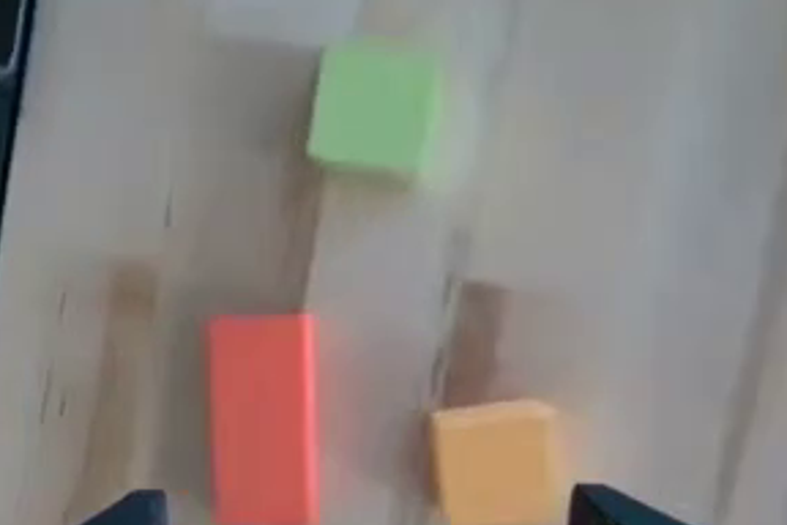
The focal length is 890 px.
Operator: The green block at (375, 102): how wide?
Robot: roughly 3.2 cm
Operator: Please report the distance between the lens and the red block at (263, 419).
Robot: roughly 24.9 cm
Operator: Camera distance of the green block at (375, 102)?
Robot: roughly 22.4 cm
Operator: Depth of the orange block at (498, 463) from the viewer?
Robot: roughly 23.1 cm
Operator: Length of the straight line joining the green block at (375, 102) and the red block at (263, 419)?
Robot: roughly 9.0 cm
